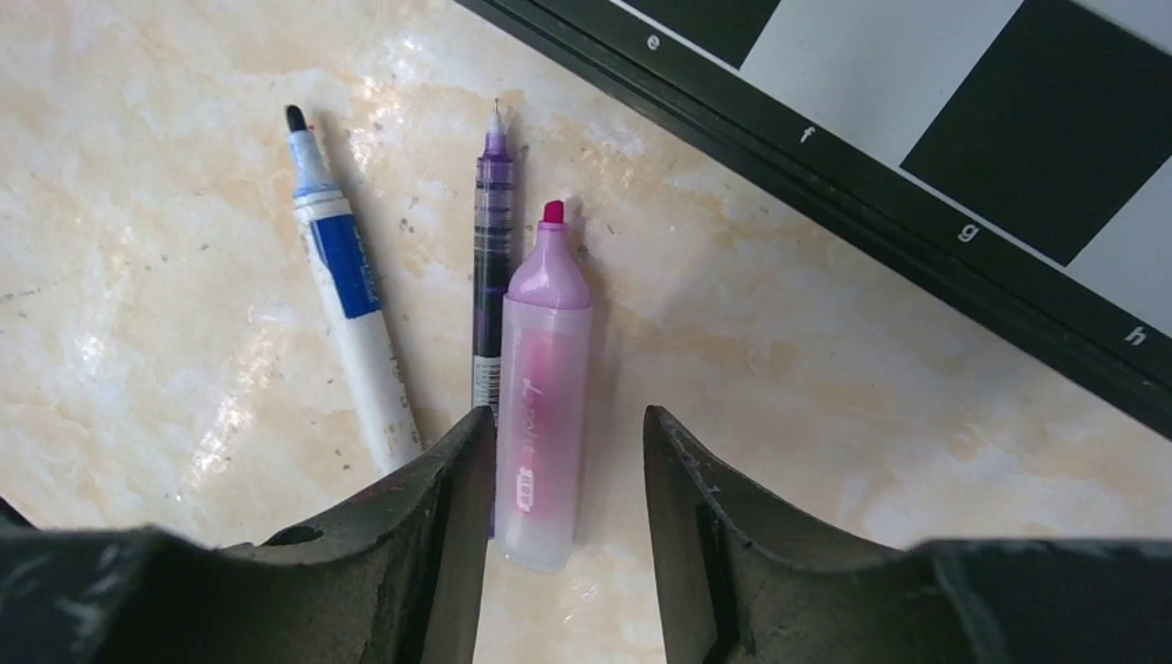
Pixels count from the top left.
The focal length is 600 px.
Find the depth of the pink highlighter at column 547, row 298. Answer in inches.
Its depth is about 5.8 inches.
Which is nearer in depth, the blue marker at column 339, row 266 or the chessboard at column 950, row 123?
The chessboard, I think.
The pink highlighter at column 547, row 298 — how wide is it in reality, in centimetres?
I'd say 2.3 centimetres.
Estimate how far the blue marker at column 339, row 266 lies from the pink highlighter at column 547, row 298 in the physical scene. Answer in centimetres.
6.0 centimetres or so.
